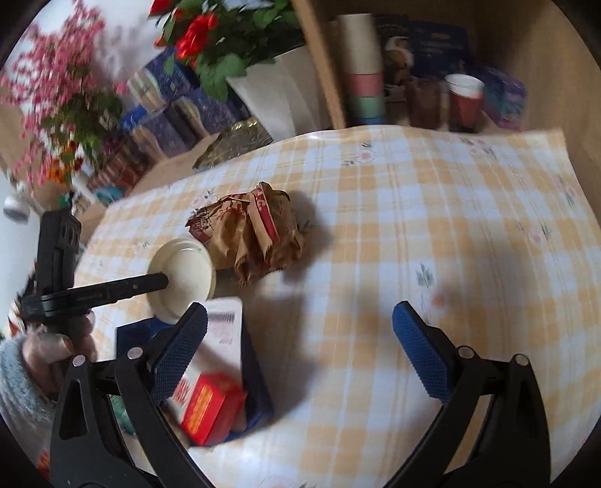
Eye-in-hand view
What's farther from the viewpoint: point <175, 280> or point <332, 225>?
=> Point <332, 225> is farther.
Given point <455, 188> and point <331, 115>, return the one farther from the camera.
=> Point <331, 115> is deeper.
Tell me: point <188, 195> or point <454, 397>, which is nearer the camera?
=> That's point <454, 397>.
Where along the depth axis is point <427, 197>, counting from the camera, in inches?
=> It's roughly 9.5 inches from the lens.
